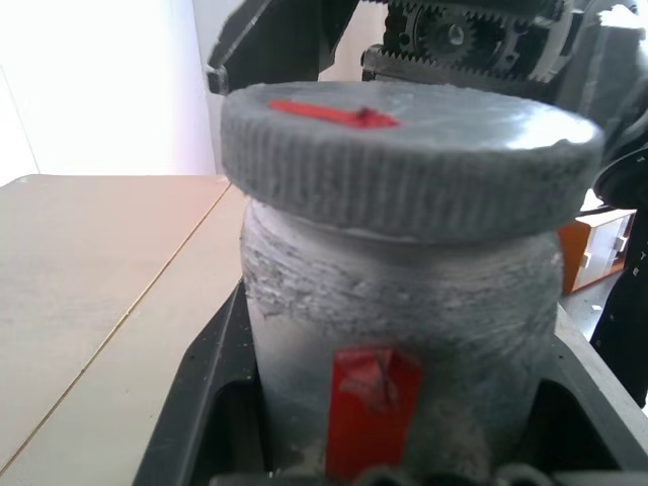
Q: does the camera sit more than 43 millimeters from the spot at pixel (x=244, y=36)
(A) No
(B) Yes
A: B
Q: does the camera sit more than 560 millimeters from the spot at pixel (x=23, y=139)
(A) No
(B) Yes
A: B
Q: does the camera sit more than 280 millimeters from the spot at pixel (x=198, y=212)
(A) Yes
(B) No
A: A
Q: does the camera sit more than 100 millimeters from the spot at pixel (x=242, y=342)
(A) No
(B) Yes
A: A
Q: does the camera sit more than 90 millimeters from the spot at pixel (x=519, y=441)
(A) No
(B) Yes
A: A
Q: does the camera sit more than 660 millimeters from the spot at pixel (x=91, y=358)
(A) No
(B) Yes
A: A
